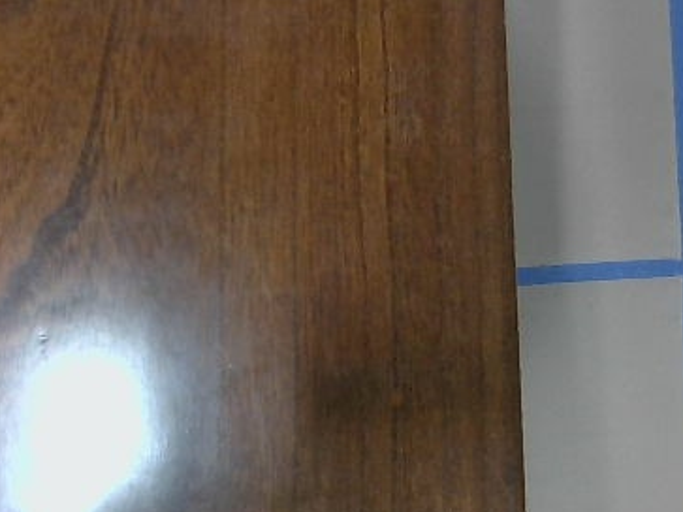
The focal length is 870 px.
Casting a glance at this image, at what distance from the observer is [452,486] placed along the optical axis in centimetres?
26.3

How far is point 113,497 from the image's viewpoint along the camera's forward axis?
262mm

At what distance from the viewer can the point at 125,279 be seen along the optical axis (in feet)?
0.864

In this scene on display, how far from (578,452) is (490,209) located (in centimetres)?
26.3

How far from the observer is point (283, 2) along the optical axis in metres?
0.266

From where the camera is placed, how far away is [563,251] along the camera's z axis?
483mm

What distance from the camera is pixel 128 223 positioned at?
264mm

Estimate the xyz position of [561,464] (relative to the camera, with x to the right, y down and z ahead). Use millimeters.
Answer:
(122, 116, 480)

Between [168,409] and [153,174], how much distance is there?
0.235 feet

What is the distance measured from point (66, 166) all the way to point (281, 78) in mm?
70

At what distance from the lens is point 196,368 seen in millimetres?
263

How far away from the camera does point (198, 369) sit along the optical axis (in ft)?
0.863

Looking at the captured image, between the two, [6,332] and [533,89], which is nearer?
[6,332]

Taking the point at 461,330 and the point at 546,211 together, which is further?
the point at 546,211

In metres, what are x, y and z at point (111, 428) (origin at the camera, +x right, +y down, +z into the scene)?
(-0.070, 0.053, 0.262)

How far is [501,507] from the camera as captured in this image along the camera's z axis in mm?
263

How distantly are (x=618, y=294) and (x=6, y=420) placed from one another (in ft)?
1.111

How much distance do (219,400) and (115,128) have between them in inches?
3.46

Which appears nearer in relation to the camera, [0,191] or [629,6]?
[0,191]

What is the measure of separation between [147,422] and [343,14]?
0.450 ft

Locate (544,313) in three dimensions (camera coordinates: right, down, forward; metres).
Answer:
(0.112, 0.032, 0.482)
